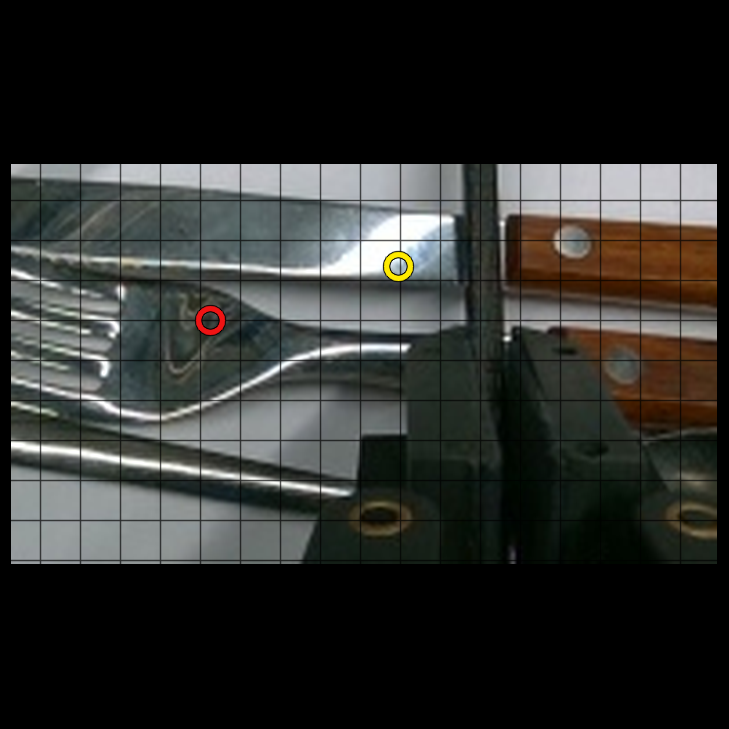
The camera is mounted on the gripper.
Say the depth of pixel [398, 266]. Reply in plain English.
Roughly 12.6 cm.
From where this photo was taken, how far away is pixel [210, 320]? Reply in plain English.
Maybe 12.1 cm.
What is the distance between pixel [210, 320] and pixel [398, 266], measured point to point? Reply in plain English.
The distance is about 3.0 cm.
